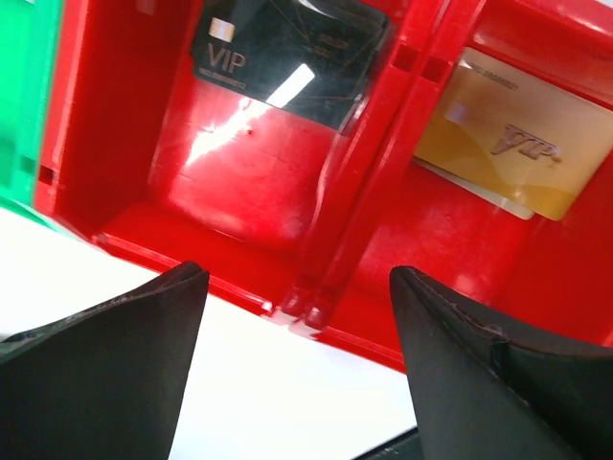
Question: In a copy of this image mirrored top-to-bottom, is the gold VIP card near (510, 133) to the left or right of the black VIP credit card near (301, 57)?
Answer: Right.

Question: Seen from the camera, does reaching the gold VIP card near (510, 133) from its right put the hand between the black VIP credit card near (301, 57) and the gold VIP card near (510, 133)?
Answer: No.

Question: Scanning this photo from bottom to top, which of the gold VIP card near (510, 133) or the black VIP credit card near (301, 57) do you reach last?
Answer: The black VIP credit card.

